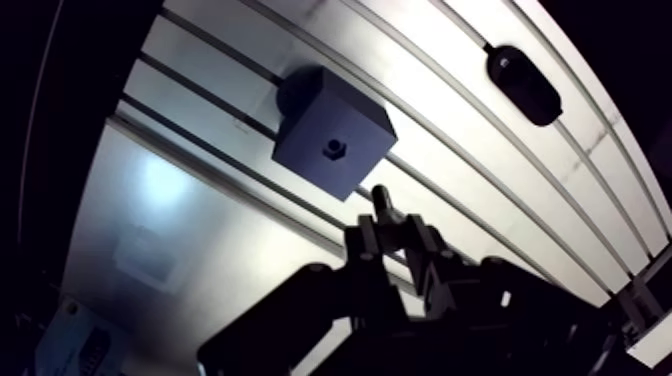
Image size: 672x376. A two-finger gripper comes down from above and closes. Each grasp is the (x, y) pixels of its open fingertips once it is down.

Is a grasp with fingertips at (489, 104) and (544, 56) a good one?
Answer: Yes

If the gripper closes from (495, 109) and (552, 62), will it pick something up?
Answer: Yes

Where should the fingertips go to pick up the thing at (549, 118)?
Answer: [[502, 108], [544, 63]]

